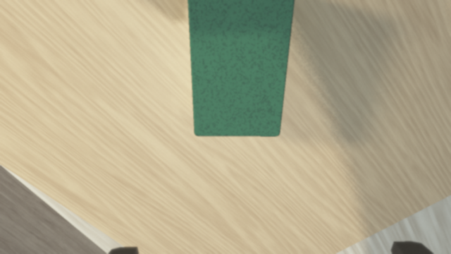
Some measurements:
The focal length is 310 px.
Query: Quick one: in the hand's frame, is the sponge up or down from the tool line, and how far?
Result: 0.025 meters up
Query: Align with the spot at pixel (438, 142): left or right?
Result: right
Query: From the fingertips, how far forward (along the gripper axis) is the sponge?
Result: ~0.107 meters
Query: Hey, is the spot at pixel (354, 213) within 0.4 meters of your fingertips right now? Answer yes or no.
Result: yes
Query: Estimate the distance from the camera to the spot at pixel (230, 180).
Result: ~0.271 meters
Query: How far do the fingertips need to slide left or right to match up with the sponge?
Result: 0.005 meters left
